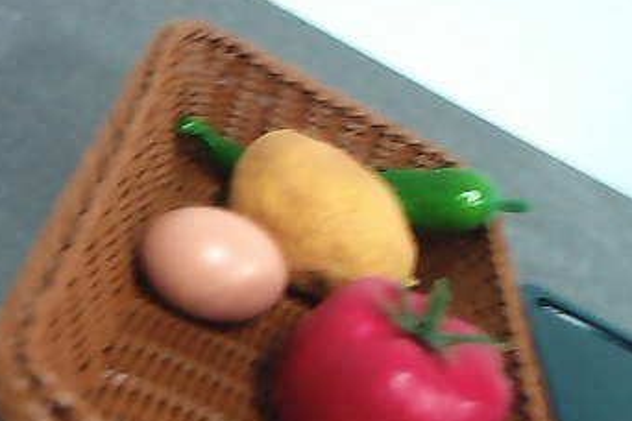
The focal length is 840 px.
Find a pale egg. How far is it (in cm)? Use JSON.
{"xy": [215, 261], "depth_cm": 31.8}
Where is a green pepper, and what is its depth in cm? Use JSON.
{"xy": [440, 196], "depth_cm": 41.3}
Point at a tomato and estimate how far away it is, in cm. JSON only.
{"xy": [394, 394], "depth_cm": 26.6}
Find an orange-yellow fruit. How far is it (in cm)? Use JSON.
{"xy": [322, 207], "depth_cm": 35.2}
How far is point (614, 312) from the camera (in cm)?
59.6
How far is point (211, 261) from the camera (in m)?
0.318
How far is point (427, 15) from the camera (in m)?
0.712
